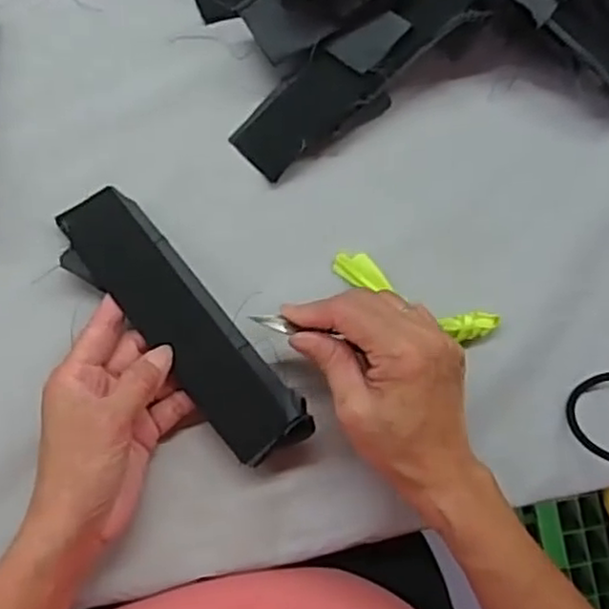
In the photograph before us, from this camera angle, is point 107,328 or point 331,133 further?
point 331,133

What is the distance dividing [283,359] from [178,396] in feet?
0.230

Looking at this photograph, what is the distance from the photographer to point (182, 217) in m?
0.430

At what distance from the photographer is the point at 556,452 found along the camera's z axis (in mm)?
446

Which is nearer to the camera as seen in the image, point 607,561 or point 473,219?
point 473,219

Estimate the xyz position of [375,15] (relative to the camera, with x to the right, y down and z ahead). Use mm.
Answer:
(44, -181, 435)

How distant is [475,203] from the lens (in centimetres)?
47.9

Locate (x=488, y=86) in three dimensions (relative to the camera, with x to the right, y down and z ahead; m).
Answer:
(0.125, -0.149, 0.478)

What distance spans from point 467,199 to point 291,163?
126 mm

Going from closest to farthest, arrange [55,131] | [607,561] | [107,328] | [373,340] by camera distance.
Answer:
[373,340], [107,328], [55,131], [607,561]

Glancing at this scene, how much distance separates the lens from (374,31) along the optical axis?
43.0 centimetres

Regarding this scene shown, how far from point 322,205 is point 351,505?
7.51 inches

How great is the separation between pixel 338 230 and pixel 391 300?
0.081 metres

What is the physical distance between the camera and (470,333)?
436 millimetres

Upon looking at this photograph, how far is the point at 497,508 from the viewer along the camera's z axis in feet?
1.233

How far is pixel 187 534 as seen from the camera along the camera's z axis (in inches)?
15.78

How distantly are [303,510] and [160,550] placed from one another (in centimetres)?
8.8

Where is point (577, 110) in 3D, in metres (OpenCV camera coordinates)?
(0.189, -0.135, 0.488)

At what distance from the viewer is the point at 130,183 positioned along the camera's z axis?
43.1cm

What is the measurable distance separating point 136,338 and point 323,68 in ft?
0.666

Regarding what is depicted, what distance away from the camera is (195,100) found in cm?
44.5

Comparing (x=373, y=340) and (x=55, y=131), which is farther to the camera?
(x=55, y=131)

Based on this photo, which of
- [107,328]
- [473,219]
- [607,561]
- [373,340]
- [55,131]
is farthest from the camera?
[607,561]
